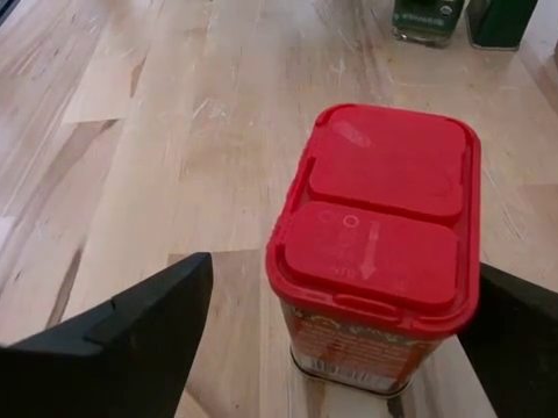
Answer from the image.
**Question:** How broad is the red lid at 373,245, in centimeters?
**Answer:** About 4.5 cm across.

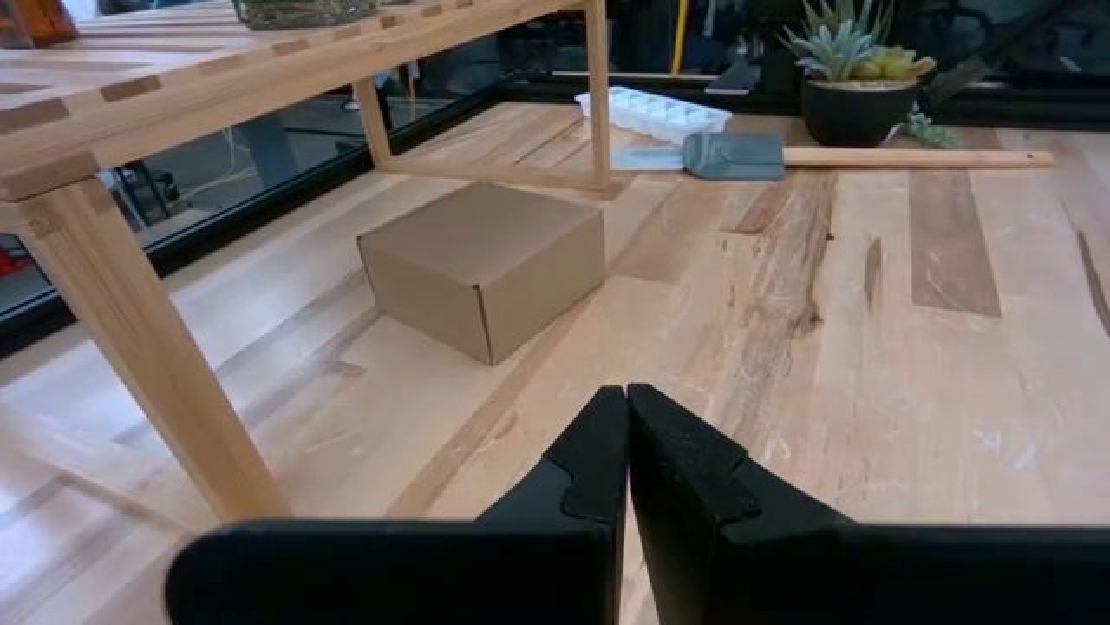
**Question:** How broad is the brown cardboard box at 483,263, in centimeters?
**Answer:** About 14.4 cm across.

